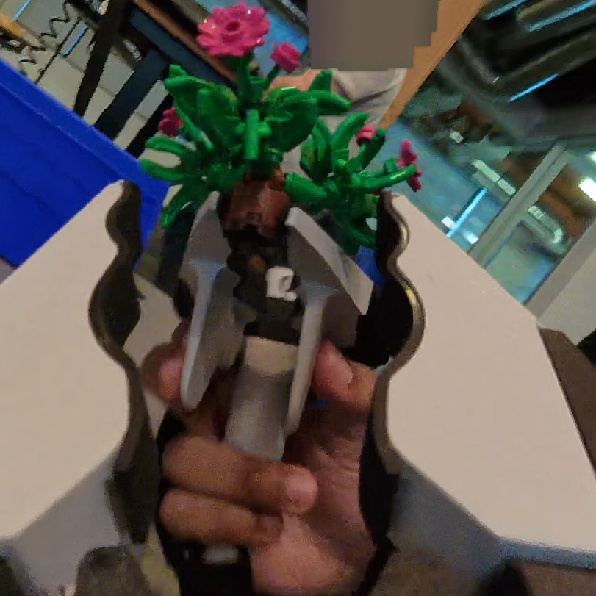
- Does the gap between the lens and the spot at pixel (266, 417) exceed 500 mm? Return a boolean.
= false
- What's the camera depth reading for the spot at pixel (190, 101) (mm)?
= 137
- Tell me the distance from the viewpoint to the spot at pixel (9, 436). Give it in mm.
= 74
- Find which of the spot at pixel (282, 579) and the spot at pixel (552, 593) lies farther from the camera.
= spot at pixel (282, 579)
